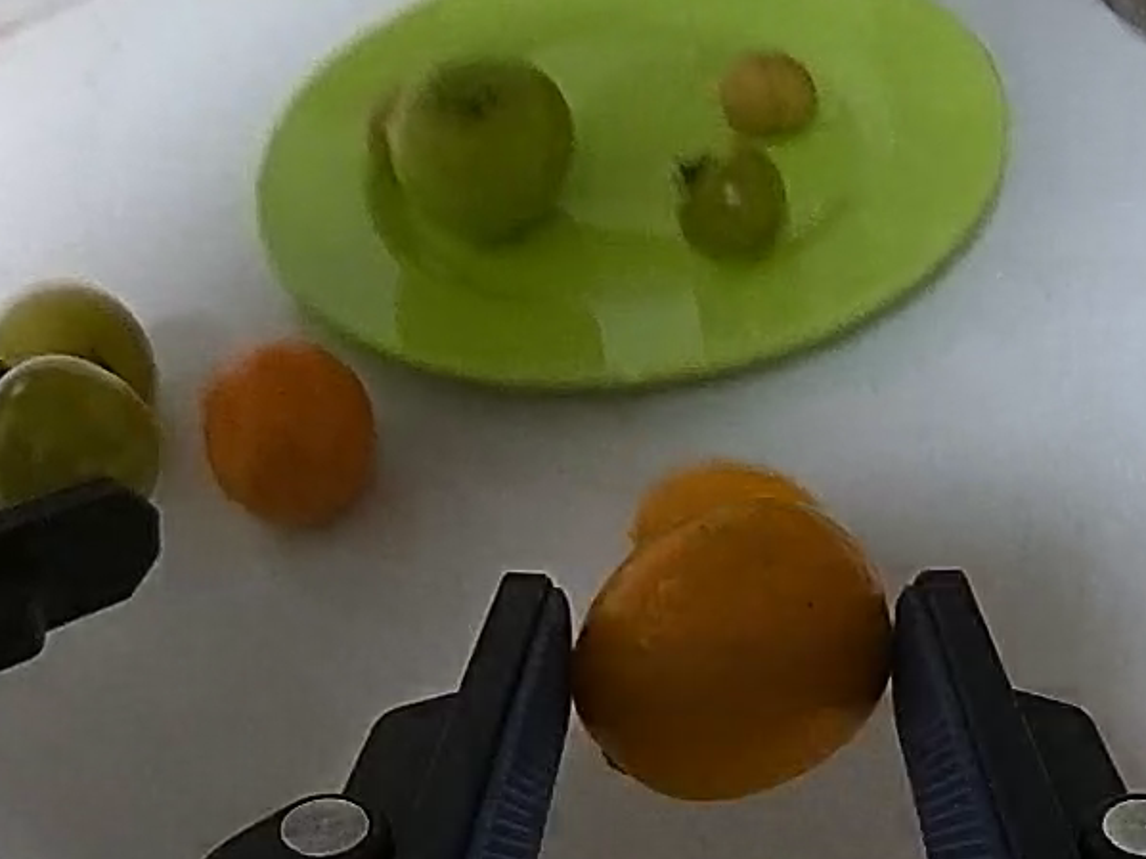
In the real world, how wide is the green apple seen at (484,132), in centimetres? Use a full sentence. -> Measured across, the green apple seen at (484,132) comes to 4.9 cm.
Camera-wise, the small greenish fruit seen at (81,322) or the green plate, which is closer? Use a full sentence. -> Between the small greenish fruit seen at (81,322) and the green plate, the one that comes first in depth is the small greenish fruit.
Checking: how far is the green apple seen at (484,132) from my camera right now, in centimetres? Use a full sentence. -> The camera sees the green apple seen at (484,132) at a depth of 29.6 cm.
Next, the distance between the green plate seen at (601,295) and the small greenish fruit seen at (81,322). Answer in centimetres. Use a full sentence. -> The green plate seen at (601,295) and the small greenish fruit seen at (81,322) are 13.2 cm apart.
